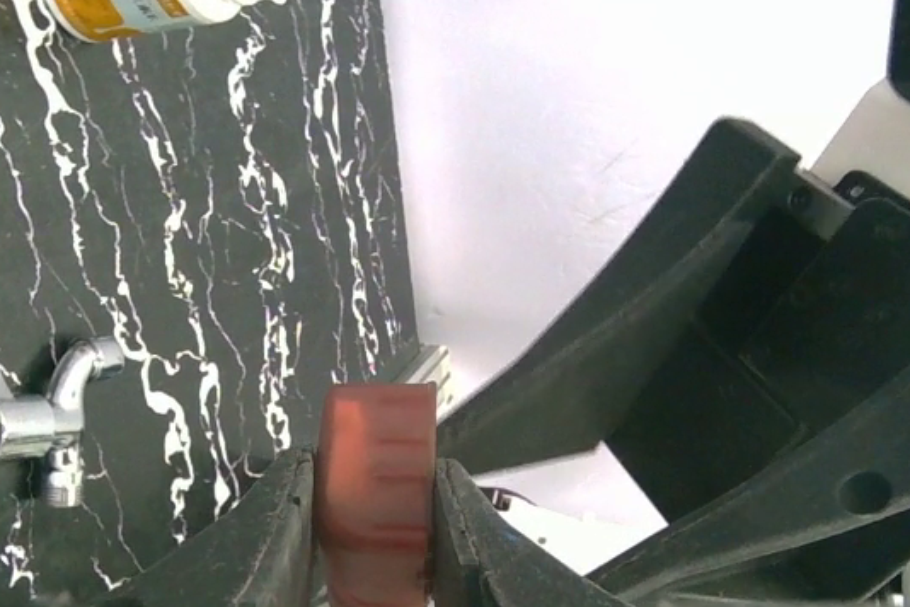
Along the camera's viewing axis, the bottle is 32 cm out.
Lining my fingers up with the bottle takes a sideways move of 12 cm to the left.
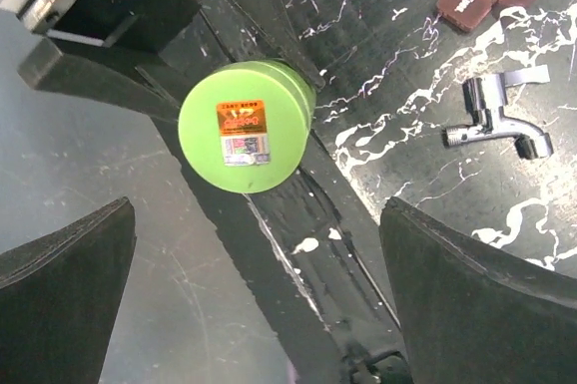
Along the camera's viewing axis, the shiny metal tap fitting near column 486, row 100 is 37 cm out.
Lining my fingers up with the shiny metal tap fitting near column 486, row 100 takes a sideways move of 19 cm to the right.
